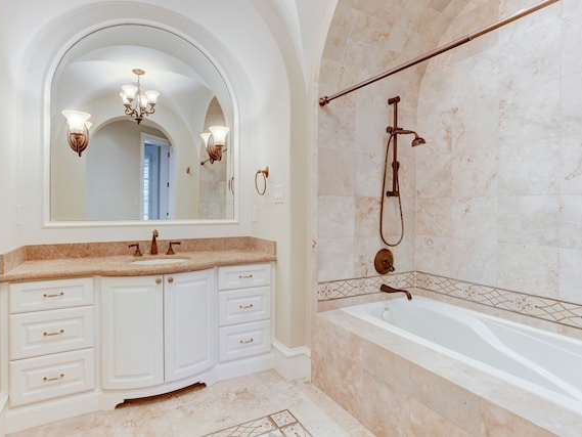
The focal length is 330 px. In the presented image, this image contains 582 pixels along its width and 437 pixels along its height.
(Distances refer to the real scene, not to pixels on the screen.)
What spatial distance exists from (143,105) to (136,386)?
197 centimetres

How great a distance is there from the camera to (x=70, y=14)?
7.01ft

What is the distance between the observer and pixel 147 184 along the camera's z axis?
8.38ft

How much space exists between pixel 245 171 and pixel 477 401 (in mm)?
2181

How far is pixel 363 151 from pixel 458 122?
27.6 inches

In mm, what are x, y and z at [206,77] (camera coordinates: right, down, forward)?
(-703, -1167, 2717)

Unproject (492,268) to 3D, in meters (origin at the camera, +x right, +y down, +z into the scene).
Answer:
(1.33, 0.33, 2.20)

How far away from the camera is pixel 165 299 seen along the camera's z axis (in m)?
2.01

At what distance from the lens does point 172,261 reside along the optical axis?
239cm

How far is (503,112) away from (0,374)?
3233mm

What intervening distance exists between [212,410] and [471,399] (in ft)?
4.59

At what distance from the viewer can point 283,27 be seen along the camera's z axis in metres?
2.26

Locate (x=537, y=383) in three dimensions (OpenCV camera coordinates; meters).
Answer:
(1.23, 0.82, 1.67)

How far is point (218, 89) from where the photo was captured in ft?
9.04

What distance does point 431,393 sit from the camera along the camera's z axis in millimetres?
1428

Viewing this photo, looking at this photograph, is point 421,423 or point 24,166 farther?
point 24,166

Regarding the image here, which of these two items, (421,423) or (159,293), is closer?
(421,423)

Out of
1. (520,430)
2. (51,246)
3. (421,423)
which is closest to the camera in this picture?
(520,430)

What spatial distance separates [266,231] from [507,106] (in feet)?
5.96

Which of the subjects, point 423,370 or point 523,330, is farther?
point 523,330

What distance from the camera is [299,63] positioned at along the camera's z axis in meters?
2.28

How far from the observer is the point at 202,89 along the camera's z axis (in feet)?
8.93

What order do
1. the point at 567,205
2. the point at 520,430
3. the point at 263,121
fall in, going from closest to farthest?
the point at 520,430, the point at 567,205, the point at 263,121
